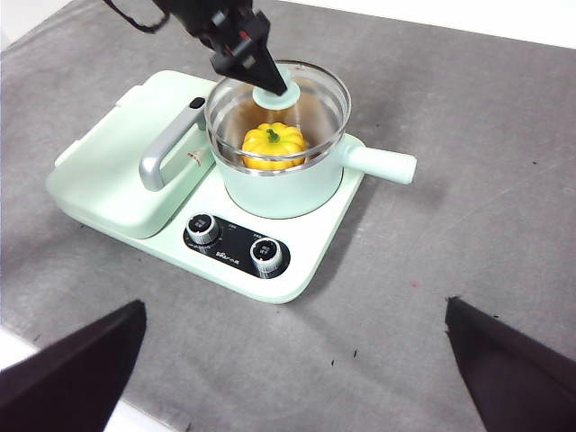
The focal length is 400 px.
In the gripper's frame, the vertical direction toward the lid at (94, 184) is down.
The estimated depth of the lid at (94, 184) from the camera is 49cm.
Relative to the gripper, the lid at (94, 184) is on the left.
